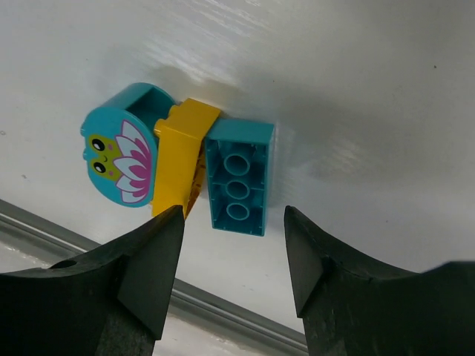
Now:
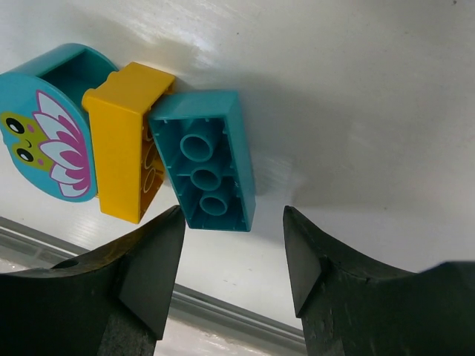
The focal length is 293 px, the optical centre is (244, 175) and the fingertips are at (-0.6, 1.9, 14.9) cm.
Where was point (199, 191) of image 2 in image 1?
[227, 198]
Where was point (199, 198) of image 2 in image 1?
[226, 203]
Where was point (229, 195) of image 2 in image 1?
[253, 204]
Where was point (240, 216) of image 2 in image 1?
[259, 223]
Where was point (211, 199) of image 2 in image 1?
[237, 206]
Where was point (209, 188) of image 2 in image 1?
[239, 197]
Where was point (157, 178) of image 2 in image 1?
[196, 190]
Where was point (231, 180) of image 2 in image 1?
[258, 193]
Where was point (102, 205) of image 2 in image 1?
[153, 210]
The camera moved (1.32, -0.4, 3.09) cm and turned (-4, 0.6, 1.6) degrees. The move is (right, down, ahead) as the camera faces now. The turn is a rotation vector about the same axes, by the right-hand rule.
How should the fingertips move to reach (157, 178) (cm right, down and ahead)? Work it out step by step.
In image 1: (196, 190)
Lens distortion: small
Without the rotation = (196, 190) rotated by (4, -0.6, -1.6) degrees = (193, 171)
Disparity in x = 193 - 157 = 36 px
Pixels from centre = 193 - 244 = -51 px
Depth = (focal length * move right - pixels from centre * move ahead) / disparity = (293 * 1.32 - (-51) * 3.09) / 36 = (386.76 - (-157.59)) / 36 = 544.35 / 36 = 15.1 cm
Right of the camera = (x - centre x) * depth / focal length = (157 - 244) * 15.1 / 293 = -4.5 cm
Down from the camera = (y - centre y) * depth / focal length = (178 - 175) * 15.1 / 293 = 0.2 cm
From the fingertips = (right, down, depth) - fingertips = (-4.5, 0.2, 15.1) - (-0.6, 1.9, 14.9) = (-3.9, -1.7, 0.2) cm
If I closed now, would that point be between the fingertips? maybe
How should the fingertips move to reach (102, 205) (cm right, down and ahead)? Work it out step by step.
In image 1: (153, 210)
Lens distortion: small
Without the rotation = (153, 210) rotated by (4, -0.6, -1.6) degrees = (151, 192)
Disparity in x = 151 - 102 = 49 px
Pixels from centre = 151 - 244 = -93 px
Depth = (focal length * move right - pixels from centre * move ahead) / disparity = (293 * 1.32 - (-93) * 3.09) / 49 = (386.76 - (-287.37)) / 49 = 674.13 / 49 = 13.8 cm
Right of the camera = (x - centre x) * depth / focal length = (102 - 244) * 13.8 / 293 = -6.7 cm
Down from the camera = (y - centre y) * depth / focal length = (205 - 175) * 13.8 / 293 = 1.4 cm
From the fingertips = (right, down, depth) - fingertips = (-6.7, 1.4, 13.8) - (-0.6, 1.9, 14.9) = (-6.1, -0.5, -1.1) cm
If I closed now, would that point be between the fingertips? no
